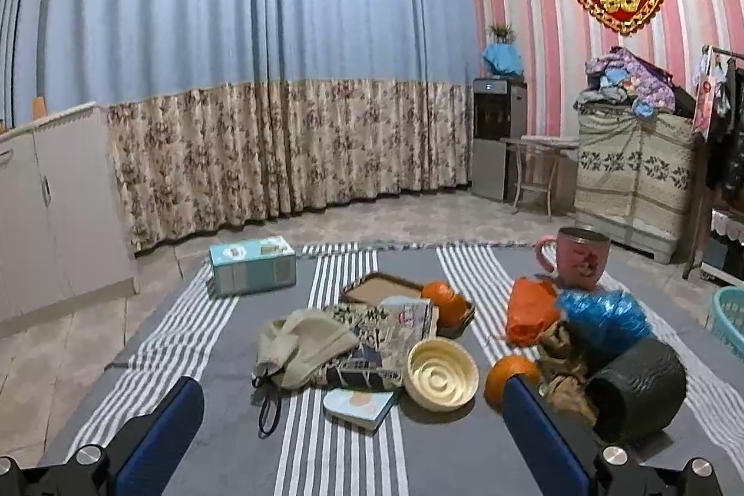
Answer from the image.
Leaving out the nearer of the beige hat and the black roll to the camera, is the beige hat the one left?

yes

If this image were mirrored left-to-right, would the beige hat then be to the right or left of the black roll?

right

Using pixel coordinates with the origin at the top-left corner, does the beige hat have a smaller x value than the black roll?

yes

